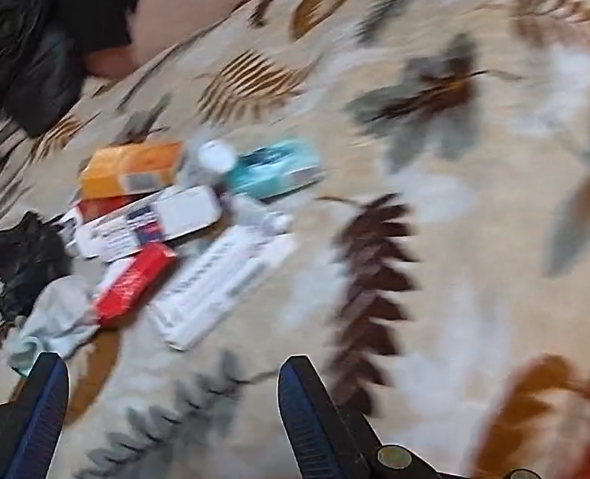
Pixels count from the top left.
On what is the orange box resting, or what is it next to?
Next to the teal package
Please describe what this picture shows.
The picture shows a small pile of boxes and packages, along with some black plastic, lying on a leaf-patterned fabric in front of two dark gripper fingers.
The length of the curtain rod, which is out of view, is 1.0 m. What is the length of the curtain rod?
The curtain rod is 1.0 m long.
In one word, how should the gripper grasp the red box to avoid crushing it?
Gently
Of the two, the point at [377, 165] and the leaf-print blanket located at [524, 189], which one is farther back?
The point at [377, 165]
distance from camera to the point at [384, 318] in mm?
About 279 millimetres
